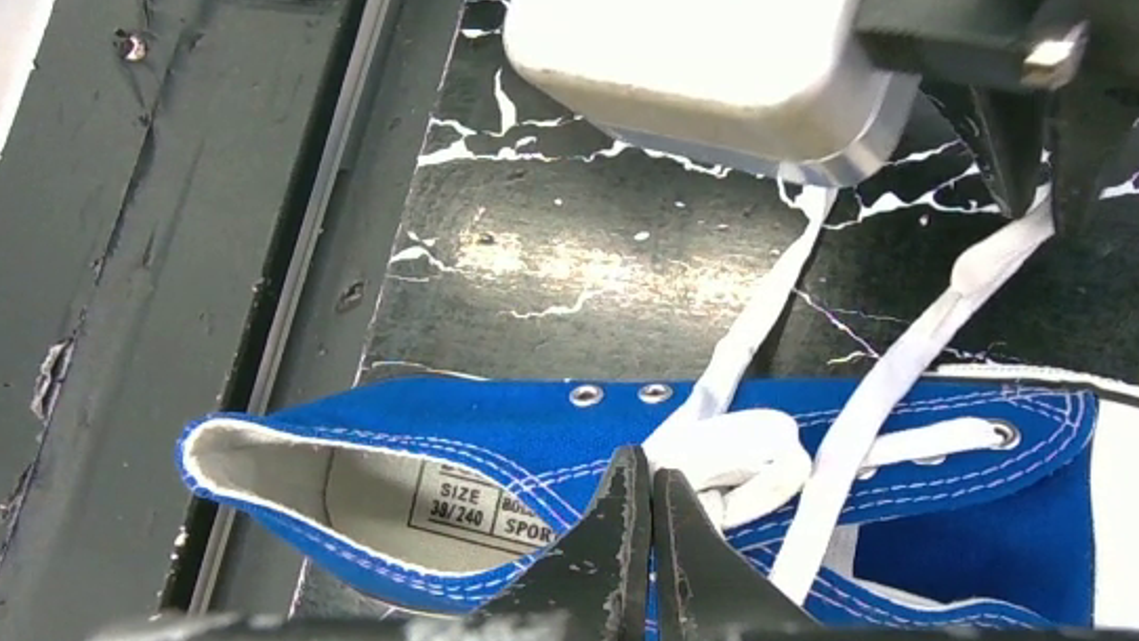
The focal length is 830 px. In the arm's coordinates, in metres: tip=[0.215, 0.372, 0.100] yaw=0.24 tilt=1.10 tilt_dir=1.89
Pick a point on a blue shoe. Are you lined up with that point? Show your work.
Blue shoe: at (1119, 507)
Going straight down, the gripper lands at: (652, 485)
Offset right in the image ≈ 0.094 m
Offset up in the image ≈ -0.002 m
Image right, in the arm's axes = (cos(yaw), sin(yaw)) = (cos(0.24), sin(0.24)) = (0.971, 0.238)
Image up, in the arm's axes = (-sin(yaw), cos(yaw)) = (-0.238, 0.971)
Move = offset right × image right + offset up × image up = 0.094 × (0.971, 0.238) + (-0.002) × (-0.238, 0.971) = (0.092, 0.020) m
Target = tip + move = (0.215, 0.372) + (0.092, 0.020) = (0.307, 0.392) m
Distance to move = √(0.092² + 0.020²) = 0.094 m
Lined up (within 0.02 m)? 0.094 ≥ 0.02, so no
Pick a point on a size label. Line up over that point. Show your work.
Size label: at (459, 505)
Going straight down, the gripper lands at: (652, 485)
Offset right in the image ≈ -0.066 m
Offset up in the image ≈ 0.002 m
Image right, in the arm's axes = (cos(yaw), sin(yaw)) = (cos(0.24), sin(0.24)) = (0.971, 0.238)
Image up, in the arm's axes = (-sin(yaw), cos(yaw)) = (-0.238, 0.971)
Move = offset right × image right + offset up × image up = -0.066 × (0.971, 0.238) + 0.002 × (-0.238, 0.971) = (-0.065, -0.014) m
Target = tip + move = (0.215, 0.372) + (-0.065, -0.014) = (0.150, 0.358) m
Distance to move = √((-0.065)² + (-0.014)²) = 0.066 m
Lined up before the move (within 0.02 m)? 0.066 ≥ 0.02, so no
